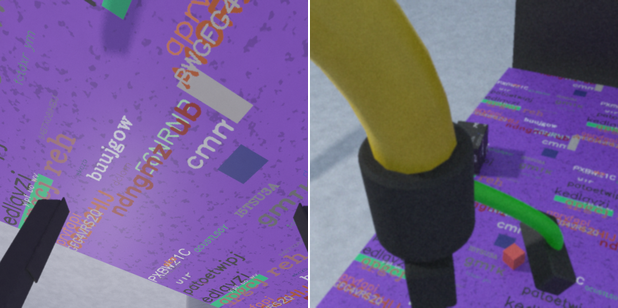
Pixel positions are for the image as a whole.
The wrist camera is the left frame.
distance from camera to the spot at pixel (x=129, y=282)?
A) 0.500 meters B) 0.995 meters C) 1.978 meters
C) 1.978 meters

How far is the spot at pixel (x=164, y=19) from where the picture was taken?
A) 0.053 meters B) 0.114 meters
B) 0.114 meters

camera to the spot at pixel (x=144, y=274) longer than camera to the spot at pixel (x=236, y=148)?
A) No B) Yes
B) Yes

